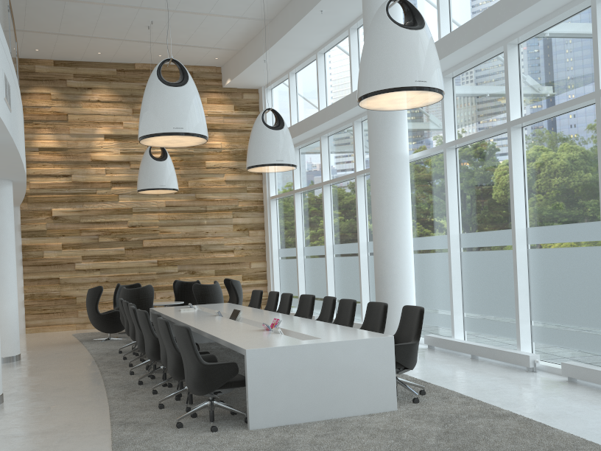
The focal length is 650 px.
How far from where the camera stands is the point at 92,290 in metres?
13.2

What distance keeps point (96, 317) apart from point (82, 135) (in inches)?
213

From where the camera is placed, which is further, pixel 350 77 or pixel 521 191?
pixel 350 77

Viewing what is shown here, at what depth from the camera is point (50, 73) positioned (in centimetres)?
1615

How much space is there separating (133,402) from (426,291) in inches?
224

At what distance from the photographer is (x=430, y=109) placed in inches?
429

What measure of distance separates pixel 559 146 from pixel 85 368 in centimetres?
739

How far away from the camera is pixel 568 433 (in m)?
5.29

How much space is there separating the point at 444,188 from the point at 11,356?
25.3 ft

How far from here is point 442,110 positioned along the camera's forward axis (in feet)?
33.7

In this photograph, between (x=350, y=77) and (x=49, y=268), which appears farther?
(x=49, y=268)

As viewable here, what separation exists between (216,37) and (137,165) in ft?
12.6

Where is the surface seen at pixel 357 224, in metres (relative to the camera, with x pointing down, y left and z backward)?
(-0.02, -1.14, -13.14)

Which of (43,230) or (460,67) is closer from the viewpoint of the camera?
(460,67)

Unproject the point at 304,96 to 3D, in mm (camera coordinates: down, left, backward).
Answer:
(-3083, -92, -15811)

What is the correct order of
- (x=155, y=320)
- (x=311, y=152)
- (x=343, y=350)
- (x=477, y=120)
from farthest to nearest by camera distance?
(x=311, y=152) → (x=477, y=120) → (x=155, y=320) → (x=343, y=350)

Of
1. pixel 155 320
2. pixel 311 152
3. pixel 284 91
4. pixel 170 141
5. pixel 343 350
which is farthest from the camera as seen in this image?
pixel 284 91

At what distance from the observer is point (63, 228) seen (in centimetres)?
1605

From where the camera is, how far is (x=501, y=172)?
30.0ft

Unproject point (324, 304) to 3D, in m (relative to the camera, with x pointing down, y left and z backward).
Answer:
(1.14, -0.34, -9.37)

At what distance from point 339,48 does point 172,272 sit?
23.0 ft

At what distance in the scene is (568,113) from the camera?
790 cm

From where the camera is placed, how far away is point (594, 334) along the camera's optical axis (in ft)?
24.7
